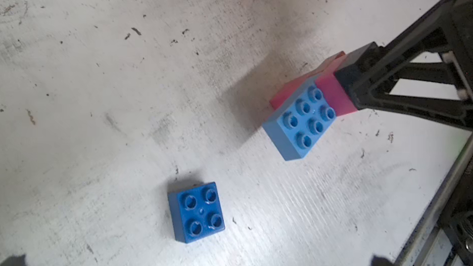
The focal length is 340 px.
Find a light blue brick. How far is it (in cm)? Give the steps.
Position in the image: (302, 118)
Endpoints: (276, 147), (324, 98)
Apparent size = sqrt((324 - 276)^2 + (147 - 98)^2) = 69 px
Real size: about 5.0 cm
Depth = focal length * real size / apparent size = 340 * 5.0 / 69 = 24.6 cm
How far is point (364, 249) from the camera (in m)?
0.305
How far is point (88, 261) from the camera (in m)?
0.212
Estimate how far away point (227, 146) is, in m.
0.275
